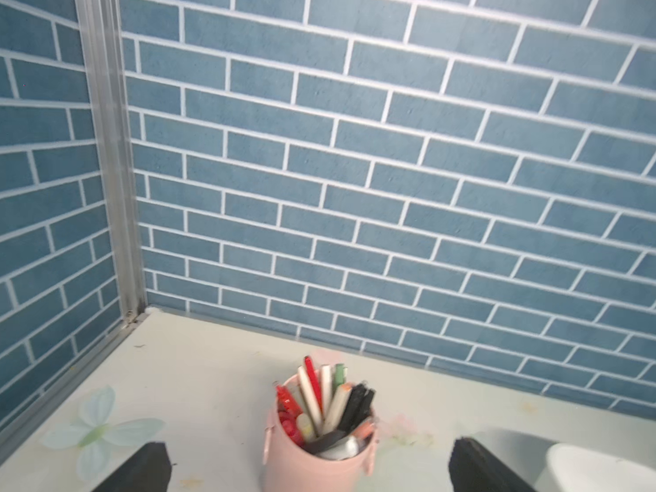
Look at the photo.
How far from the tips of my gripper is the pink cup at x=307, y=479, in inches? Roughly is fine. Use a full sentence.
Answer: From the end effector fingertips to the pink cup at x=307, y=479 it is 7in.
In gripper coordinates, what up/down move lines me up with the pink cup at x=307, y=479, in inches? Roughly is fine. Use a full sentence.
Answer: The up/down offset of the pink cup at x=307, y=479 from the tool axis, in the gripper's frame, is 6in down.
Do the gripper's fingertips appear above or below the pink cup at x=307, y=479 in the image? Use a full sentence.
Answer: The gripper's fingertips appear above the pink cup at x=307, y=479 in the image.
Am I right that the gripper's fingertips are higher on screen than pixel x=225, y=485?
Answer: Yes.
